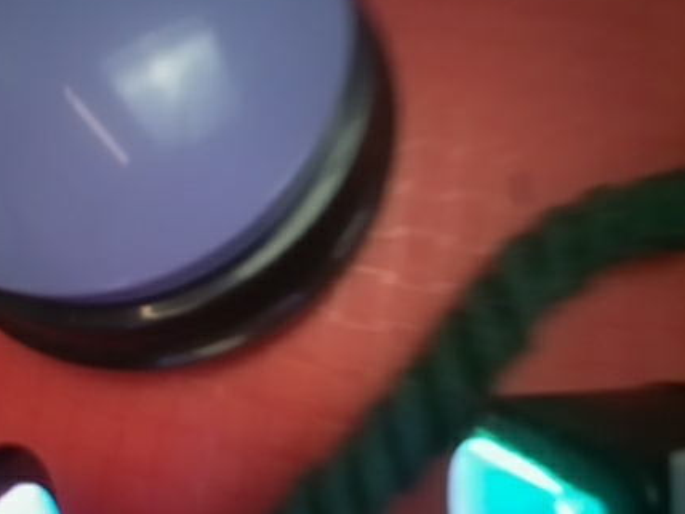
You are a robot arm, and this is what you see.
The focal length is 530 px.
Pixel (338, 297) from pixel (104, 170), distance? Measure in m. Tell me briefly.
The 3D distance between pixel (338, 297) and pixel (104, 170) comes to 0.048 metres.

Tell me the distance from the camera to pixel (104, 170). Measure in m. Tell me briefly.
The camera's distance to pixel (104, 170) comes out to 0.065 metres.

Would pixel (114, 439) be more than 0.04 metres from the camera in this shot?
Yes

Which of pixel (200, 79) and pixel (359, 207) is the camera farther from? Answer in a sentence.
Of the two, pixel (200, 79) and pixel (359, 207), the farther is pixel (359, 207).

